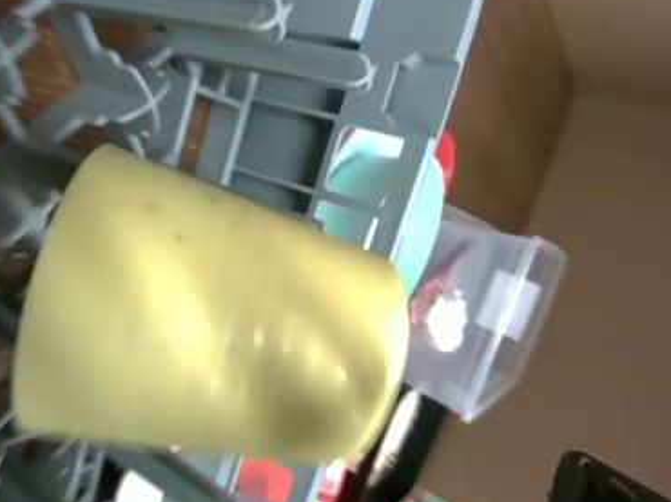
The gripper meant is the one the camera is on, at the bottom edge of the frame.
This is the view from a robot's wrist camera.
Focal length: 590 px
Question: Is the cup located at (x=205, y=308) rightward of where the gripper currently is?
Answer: No.

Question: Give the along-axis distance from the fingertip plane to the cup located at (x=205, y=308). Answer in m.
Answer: 0.040 metres.

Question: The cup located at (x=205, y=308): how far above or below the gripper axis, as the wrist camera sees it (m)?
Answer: Up by 0.010 metres.

